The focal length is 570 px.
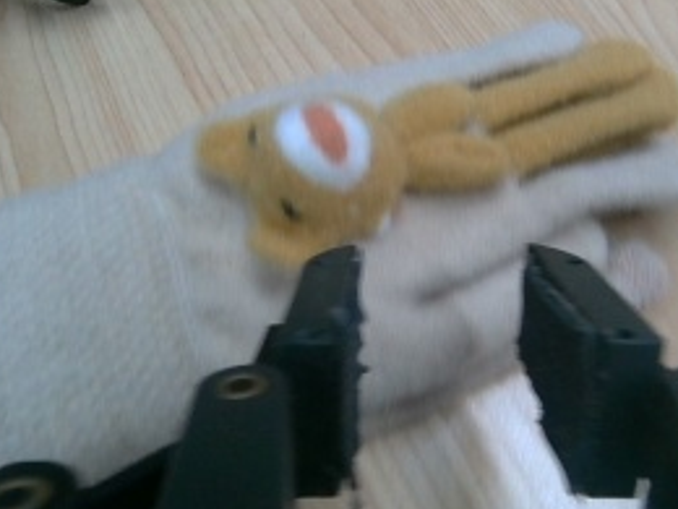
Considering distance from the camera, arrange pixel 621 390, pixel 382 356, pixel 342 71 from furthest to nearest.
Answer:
pixel 342 71 > pixel 382 356 > pixel 621 390

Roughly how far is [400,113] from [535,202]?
0.048 m

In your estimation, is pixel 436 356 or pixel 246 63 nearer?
pixel 436 356

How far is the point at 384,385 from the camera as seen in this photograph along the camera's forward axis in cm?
14.1

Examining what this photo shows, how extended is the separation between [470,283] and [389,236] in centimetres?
2.6

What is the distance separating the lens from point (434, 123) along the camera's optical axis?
0.548 ft

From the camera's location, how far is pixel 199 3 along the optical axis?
0.243 metres

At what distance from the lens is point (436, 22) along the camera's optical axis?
0.220 meters

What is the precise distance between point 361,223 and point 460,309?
35 millimetres

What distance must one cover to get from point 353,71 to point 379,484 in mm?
142

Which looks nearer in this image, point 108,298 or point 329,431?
point 329,431

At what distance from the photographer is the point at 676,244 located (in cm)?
16.2

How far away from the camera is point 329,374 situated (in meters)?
0.074

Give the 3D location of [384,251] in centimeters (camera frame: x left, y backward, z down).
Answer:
(-1.3, -15.5, -0.1)

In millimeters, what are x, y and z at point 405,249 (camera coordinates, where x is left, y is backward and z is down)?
(-19, -155, -1)

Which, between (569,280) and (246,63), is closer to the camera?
(569,280)

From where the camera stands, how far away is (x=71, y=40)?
9.48 inches

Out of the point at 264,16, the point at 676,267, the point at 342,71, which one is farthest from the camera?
the point at 264,16

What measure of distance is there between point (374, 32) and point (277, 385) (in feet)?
0.602

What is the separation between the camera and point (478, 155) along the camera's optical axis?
0.161 m

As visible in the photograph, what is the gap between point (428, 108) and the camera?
0.168 m

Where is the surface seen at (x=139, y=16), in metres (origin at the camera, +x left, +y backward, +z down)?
(0.082, -0.244, -0.098)

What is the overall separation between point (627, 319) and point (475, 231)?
0.277 feet
